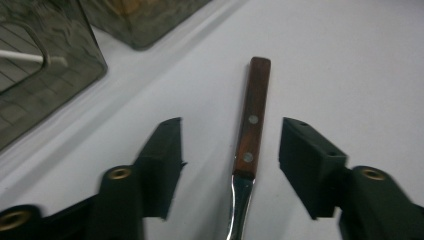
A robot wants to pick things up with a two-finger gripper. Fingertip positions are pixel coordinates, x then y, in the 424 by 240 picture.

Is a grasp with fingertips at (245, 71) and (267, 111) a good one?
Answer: No

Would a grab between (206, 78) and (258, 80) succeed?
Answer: No

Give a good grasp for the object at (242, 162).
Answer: [[224, 110], [278, 122]]

